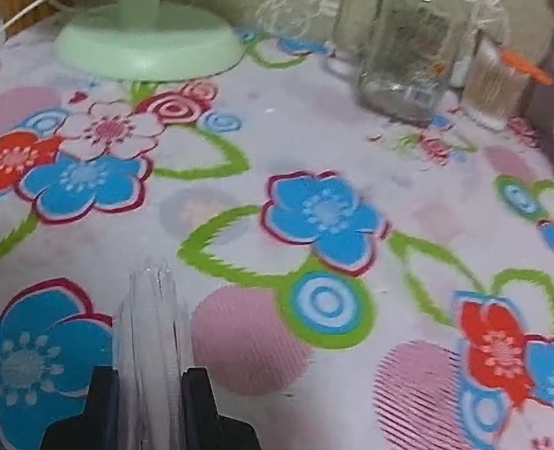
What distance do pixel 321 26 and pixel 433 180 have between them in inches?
9.49

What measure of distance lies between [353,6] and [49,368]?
441mm

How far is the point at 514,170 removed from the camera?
1.238 ft

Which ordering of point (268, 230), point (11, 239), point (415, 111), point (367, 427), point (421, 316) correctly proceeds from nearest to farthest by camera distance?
point (367, 427) < point (11, 239) < point (421, 316) < point (268, 230) < point (415, 111)

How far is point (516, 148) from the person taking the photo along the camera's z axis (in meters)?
0.417

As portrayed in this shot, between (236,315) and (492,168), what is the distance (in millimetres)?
275

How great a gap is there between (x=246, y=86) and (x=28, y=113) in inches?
6.78

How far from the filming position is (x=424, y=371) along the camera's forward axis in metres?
0.202

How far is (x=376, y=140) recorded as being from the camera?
0.349m

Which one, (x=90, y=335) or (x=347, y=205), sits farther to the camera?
(x=347, y=205)

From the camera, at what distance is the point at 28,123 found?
28.0 centimetres

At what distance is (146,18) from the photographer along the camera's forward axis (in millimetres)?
374

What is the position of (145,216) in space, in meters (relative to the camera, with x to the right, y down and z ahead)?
(-0.067, -0.005, 0.236)

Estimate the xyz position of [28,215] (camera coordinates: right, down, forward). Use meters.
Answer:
(-0.127, -0.006, 0.218)

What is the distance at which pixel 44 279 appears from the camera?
191mm

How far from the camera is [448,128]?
1.316 ft

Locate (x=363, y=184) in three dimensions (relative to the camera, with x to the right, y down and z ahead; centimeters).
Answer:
(5.6, -2.6, 29.9)

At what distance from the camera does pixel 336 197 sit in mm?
281

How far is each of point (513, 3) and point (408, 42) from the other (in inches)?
7.87

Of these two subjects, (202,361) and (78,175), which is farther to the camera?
(78,175)

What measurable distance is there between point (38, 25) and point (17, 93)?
16.9cm

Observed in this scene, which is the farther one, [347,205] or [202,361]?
[347,205]

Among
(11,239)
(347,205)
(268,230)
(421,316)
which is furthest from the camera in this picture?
(347,205)
